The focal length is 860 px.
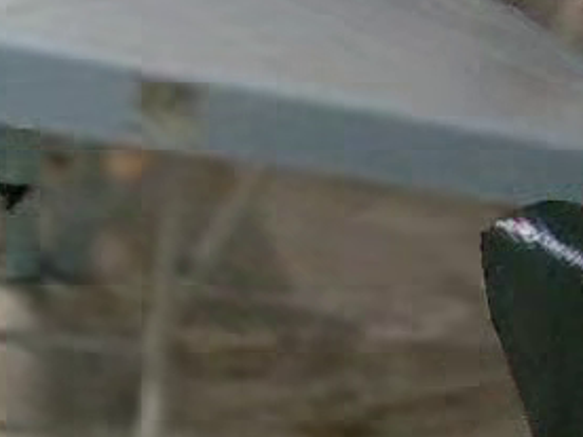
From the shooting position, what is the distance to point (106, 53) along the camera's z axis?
0.386 m

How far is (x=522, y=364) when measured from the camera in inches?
3.98

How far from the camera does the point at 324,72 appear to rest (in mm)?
455

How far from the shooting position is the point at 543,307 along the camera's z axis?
0.313ft

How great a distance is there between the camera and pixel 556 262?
0.093 metres

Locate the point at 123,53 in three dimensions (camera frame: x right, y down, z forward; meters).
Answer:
(-0.079, -0.077, 0.393)

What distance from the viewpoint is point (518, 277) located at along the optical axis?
0.330 feet

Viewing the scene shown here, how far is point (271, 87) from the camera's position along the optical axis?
0.410 meters

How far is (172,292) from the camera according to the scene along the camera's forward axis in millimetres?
946

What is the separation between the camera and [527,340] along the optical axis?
9.9cm
